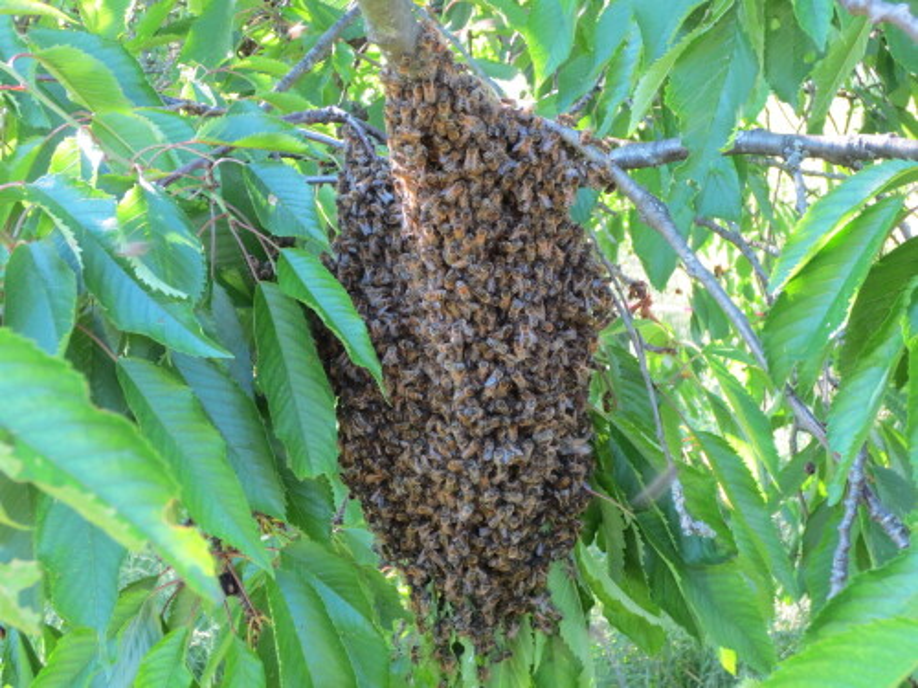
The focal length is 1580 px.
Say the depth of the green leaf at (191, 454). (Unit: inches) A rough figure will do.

I'd estimate 31 inches.

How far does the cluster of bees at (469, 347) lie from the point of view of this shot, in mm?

Roughly 937 millimeters from the viewpoint.

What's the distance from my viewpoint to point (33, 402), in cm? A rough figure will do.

Approximately 60 centimeters.

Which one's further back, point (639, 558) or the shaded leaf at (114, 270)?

Farther: point (639, 558)

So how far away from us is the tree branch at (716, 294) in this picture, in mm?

Looks like 924 millimeters.

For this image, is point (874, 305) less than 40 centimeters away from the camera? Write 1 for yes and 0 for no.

0

